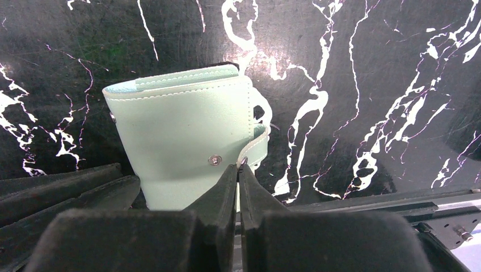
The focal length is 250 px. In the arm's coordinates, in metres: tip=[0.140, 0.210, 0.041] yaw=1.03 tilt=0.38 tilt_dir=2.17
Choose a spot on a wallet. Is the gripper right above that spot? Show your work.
Wallet: pixel (191, 130)
Where the gripper would land: (234, 157)
Gap right in the image ~ -0.026 m
Gap up in the image ~ 0.023 m
Image right, in the arm's axes = (cos(yaw), sin(yaw)) = (cos(1.03), sin(1.03)) = (0.515, 0.857)
Image up, in the arm's axes = (-sin(yaw), cos(yaw)) = (-0.857, 0.515)
Move = gap right * image right + gap up * image up = -0.026 * (0.515, 0.857) + 0.023 * (-0.857, 0.515) = (-0.033, -0.010) m
New position = tip + move = (0.140, 0.210) + (-0.033, -0.010) = (0.107, 0.200) m
Distance to move = sqrt((-0.033)**2 + (-0.010)**2) = 0.034 m
Lined up (within 0.02 m)? 0.034 >= 0.02, so no
